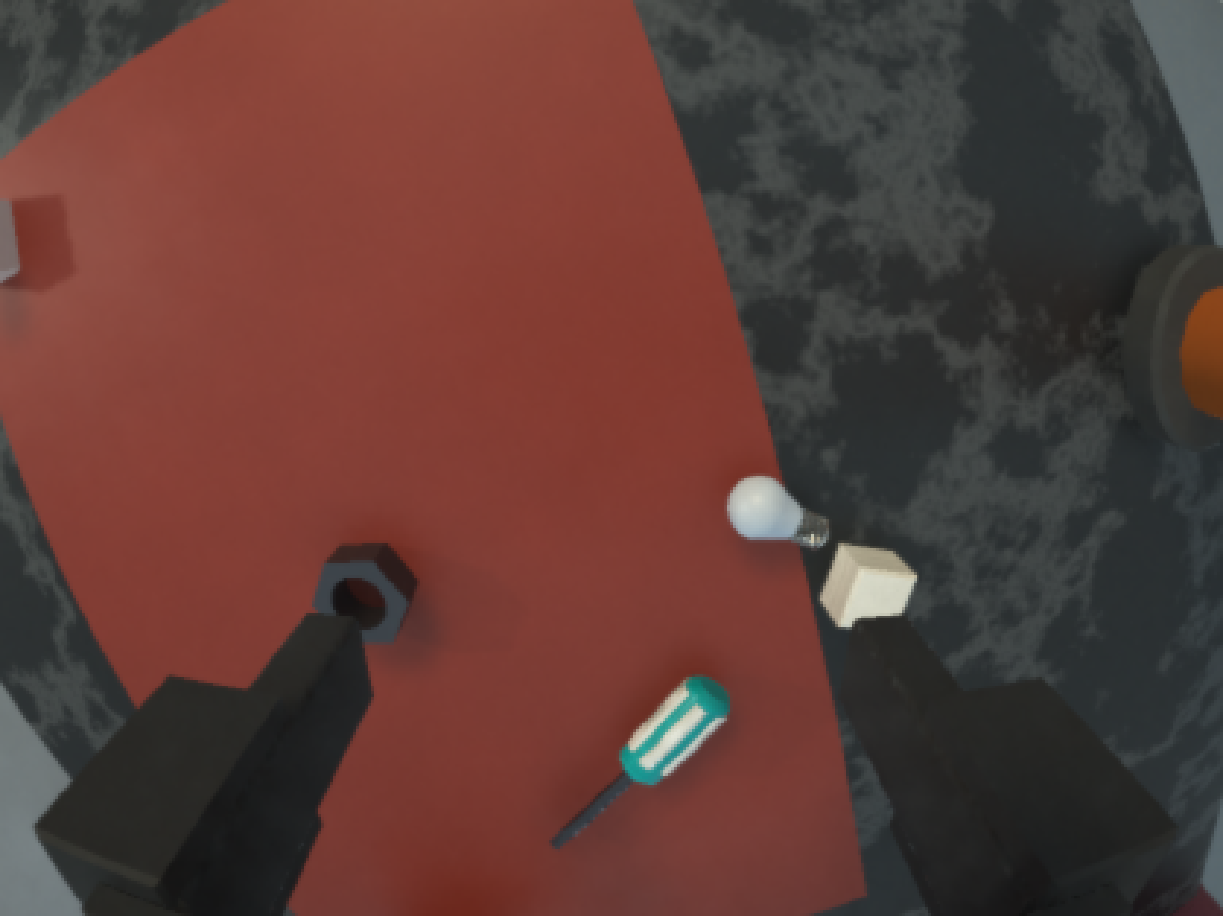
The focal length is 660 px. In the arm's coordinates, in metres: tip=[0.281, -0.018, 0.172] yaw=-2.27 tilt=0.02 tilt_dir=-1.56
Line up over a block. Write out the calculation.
Block: pixel (865, 584)
Spot straight below the gripper: (601, 503)
Offset right in the image ≈ 0.090 m
Offset up in the image ≈ -0.023 m
Image right, in the arm's axes = (cos(yaw), sin(yaw)) = (cos(-2.27), sin(-2.27)) = (-0.644, -0.765)
Image up, in the arm's axes = (-sin(yaw), cos(yaw)) = (0.765, -0.644)
Move = offset right × image right + offset up × image up = 0.090 × (-0.644, -0.765) + (-0.023) × (0.765, -0.644) = (-0.076, -0.054) m
Goal = tip + move = (0.281, -0.018) + (-0.076, -0.054) = (0.205, -0.072) m
Distance to move = √((-0.076)² + (-0.054)²) = 0.093 m
Already lined up (within 0.02 m)? 0.093 ≥ 0.02, so no
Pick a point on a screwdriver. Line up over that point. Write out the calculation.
Screwdriver: pixel (661, 745)
Spot straight below the gripper: (601, 503)
Offset right in the image ≈ 0.023 m
Offset up in the image ≈ -0.089 m
Image right, in the arm's axes = (cos(yaw), sin(yaw)) = (cos(-2.27), sin(-2.27)) = (-0.644, -0.765)
Image up, in the arm's axes = (-sin(yaw), cos(yaw)) = (0.765, -0.644)
Move = offset right × image right + offset up × image up = 0.023 × (-0.644, -0.765) + (-0.089) × (0.765, -0.644) = (-0.083, 0.040) m
Goal = tip + move = (0.281, -0.018) + (-0.083, 0.040) = (0.198, 0.022) m
Distance to move = √((-0.083)² + 0.040²) = 0.092 m
Already lined up (within 0.02 m)? 0.092 ≥ 0.02, so no
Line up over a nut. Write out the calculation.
Nut: pixel (383, 573)
Spot straight below the gripper: (601, 503)
Offset right in the image ≈ -0.073 m
Offset up in the image ≈ -0.021 m
Image right, in the arm's axes = (cos(yaw), sin(yaw)) = (cos(-2.27), sin(-2.27)) = (-0.644, -0.765)
Image up, in the arm's axes = (-sin(yaw), cos(yaw)) = (0.765, -0.644)
Move = offset right × image right + offset up × image up = -0.073 × (-0.644, -0.765) + (-0.021) × (0.765, -0.644) = (0.031, 0.069) m
Goal = tip + move = (0.281, -0.018) + (0.031, 0.069) = (0.312, 0.051) m
Distance to move = √(0.031² + 0.069²) = 0.076 m
Already lined up (within 0.02 m)? 0.076 ≥ 0.02, so no
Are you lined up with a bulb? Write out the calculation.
Bulb: pixel (774, 514)
Spot straight below the gripper: (601, 503)
Offset right in the image ≈ 0.055 m
Offset up in the image ≈ 0.003 m
Image right, in the arm's axes = (cos(yaw), sin(yaw)) = (cos(-2.27), sin(-2.27)) = (-0.644, -0.765)
Image up, in the arm's axes = (-sin(yaw), cos(yaw)) = (0.765, -0.644)
Move = offset right × image right + offset up × image up = 0.055 × (-0.644, -0.765) + 0.003 × (0.765, -0.644) = (-0.033, -0.044) m
Goal = tip + move = (0.281, -0.018) + (-0.033, -0.044) = (0.248, -0.062) m
Distance to move = √((-0.033)² + (-0.044)²) = 0.055 m
Lined up (within 0.02 m)? 0.055 ≥ 0.02, so no
